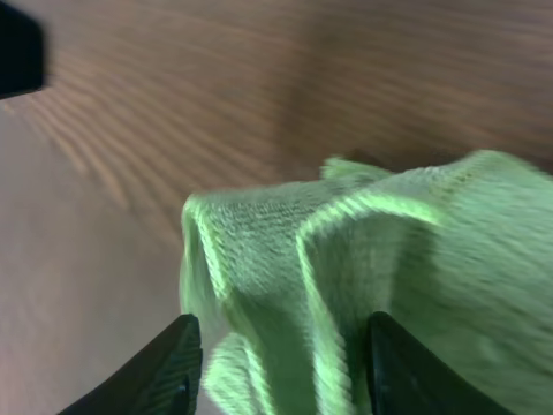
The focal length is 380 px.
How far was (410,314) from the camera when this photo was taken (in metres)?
0.126

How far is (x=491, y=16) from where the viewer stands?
16.1 centimetres

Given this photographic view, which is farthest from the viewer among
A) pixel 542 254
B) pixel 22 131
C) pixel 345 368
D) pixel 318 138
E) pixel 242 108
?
pixel 22 131

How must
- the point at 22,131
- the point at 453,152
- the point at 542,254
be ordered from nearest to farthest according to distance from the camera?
the point at 542,254
the point at 453,152
the point at 22,131

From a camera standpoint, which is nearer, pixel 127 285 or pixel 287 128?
pixel 287 128

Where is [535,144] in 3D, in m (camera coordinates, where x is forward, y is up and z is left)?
(0.141, 0.024, -0.099)

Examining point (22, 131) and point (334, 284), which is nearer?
point (334, 284)

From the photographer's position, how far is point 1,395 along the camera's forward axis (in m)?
0.274

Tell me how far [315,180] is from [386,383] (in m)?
0.122

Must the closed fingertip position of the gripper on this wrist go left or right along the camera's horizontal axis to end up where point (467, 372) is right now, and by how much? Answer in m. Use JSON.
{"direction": "right", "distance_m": 0.062}

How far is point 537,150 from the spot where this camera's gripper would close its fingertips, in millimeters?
122

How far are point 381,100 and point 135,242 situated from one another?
17.2cm

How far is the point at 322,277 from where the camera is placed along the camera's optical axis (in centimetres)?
9.0

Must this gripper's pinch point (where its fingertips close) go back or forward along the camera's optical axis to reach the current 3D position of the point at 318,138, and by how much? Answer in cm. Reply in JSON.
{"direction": "forward", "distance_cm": 9.6}

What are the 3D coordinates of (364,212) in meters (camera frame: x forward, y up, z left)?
(0.093, -0.001, -0.022)

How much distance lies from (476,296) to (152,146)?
216 millimetres

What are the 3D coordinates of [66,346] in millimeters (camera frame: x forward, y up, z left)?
(252, -94, 142)

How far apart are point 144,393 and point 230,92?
196mm

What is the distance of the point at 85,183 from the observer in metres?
0.288

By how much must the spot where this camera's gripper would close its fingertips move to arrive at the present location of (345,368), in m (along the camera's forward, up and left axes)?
(-0.006, -0.004, -0.016)

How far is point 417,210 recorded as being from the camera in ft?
0.291

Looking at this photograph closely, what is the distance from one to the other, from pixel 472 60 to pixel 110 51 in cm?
28.9

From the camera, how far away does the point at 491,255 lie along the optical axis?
4.64 inches

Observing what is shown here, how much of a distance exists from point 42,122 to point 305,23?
276mm

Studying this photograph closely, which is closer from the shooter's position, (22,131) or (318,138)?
(318,138)

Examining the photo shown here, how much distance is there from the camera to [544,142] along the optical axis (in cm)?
13.9

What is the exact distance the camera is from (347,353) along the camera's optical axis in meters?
0.090
